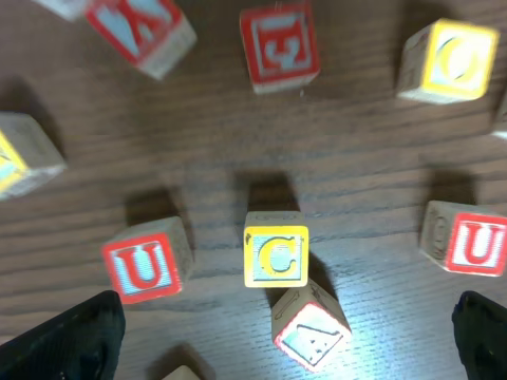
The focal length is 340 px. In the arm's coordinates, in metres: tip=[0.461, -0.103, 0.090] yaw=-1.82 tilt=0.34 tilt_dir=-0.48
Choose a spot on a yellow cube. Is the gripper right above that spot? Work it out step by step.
Yellow cube: at (4, 159)
Where the gripper would land: (272, 245)
Gap right in the image ~ -0.114 m
Gap up in the image ~ 0.038 m
Image right, in the arm's axes = (cos(yaw), sin(yaw)) = (cos(-1.82), sin(-1.82)) = (-0.247, -0.969)
Image up, in the arm's axes = (-sin(yaw), cos(yaw)) = (0.969, -0.247)
Move = gap right * image right + gap up * image up = -0.114 * (-0.247, -0.969) + 0.038 * (0.969, -0.247) = (0.065, 0.101) m
Goal = tip + move = (0.461, -0.103) + (0.065, 0.101) = (0.526, -0.002) m
Distance to move = sqrt(0.065**2 + 0.101**2) = 0.120 m
Lined up (within 0.02 m)? 0.120 >= 0.02, so no
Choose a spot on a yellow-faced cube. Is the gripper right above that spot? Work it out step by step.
Yellow-faced cube: at (277, 231)
Where the gripper would land: (272, 245)
Gap right in the image ~ 0.003 m
Gap up in the image ~ 0.006 m
Image right, in the arm's axes = (cos(yaw), sin(yaw)) = (cos(-1.82), sin(-1.82)) = (-0.247, -0.969)
Image up, in the arm's axes = (-sin(yaw), cos(yaw)) = (0.969, -0.247)
Move = gap right * image right + gap up * image up = 0.003 * (-0.247, -0.969) + 0.006 * (0.969, -0.247) = (0.005, -0.004) m
Goal = tip + move = (0.461, -0.103) + (0.005, -0.004) = (0.466, -0.107) m
Distance to move = sqrt(0.005**2 + (-0.004)**2) = 0.006 m
Lined up (within 0.02 m)? 0.006 < 0.02, so yes
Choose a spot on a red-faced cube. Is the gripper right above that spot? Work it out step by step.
Red-faced cube: at (277, 26)
Where the gripper would land: (272, 245)
Gap right in the image ~ 0.002 m
Gap up in the image ~ 0.095 m
Image right, in the arm's axes = (cos(yaw), sin(yaw)) = (cos(-1.82), sin(-1.82)) = (-0.247, -0.969)
Image up, in the arm's axes = (-sin(yaw), cos(yaw)) = (0.969, -0.247)
Move = gap right * image right + gap up * image up = 0.002 * (-0.247, -0.969) + 0.095 * (0.969, -0.247) = (0.092, -0.025) m
Goal = tip + move = (0.461, -0.103) + (0.092, -0.025) = (0.553, -0.128) m
Distance to move = sqrt(0.092**2 + (-0.025)**2) = 0.095 m
Lined up (within 0.02 m)? 0.095 >= 0.02, so no
